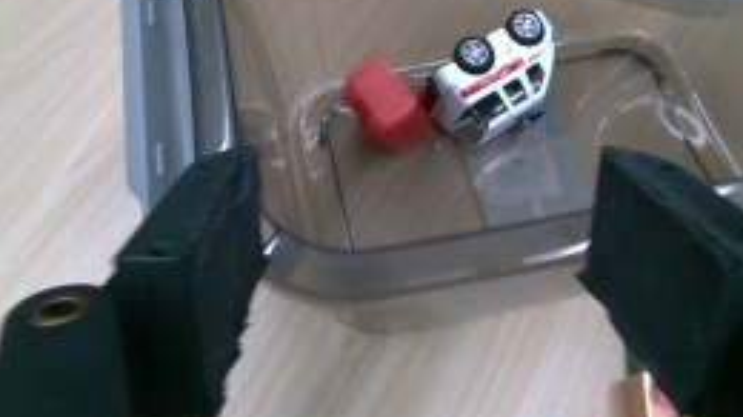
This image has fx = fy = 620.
### how wide would u say the red brick at (384,104) is
[meters] Number only.
0.028

### the white toy car at (492,81), width
[meters] Number only.
0.040

### What is the length of the white toy car at (492,81) at its widest or tallest, whichever is longer? [meters] Number only.
0.059

### depth of the white toy car at (492,81)
[meters] Number only.
0.260

